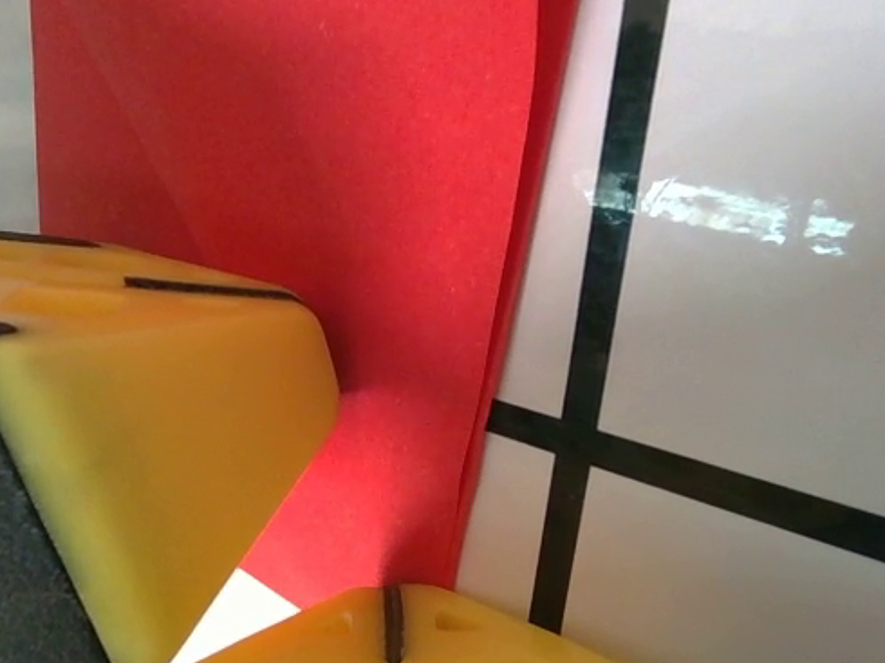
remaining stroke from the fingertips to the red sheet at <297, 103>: 2.2 centimeters
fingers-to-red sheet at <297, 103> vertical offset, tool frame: up: 6.2 centimeters
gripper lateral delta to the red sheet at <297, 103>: left: 1.2 centimeters
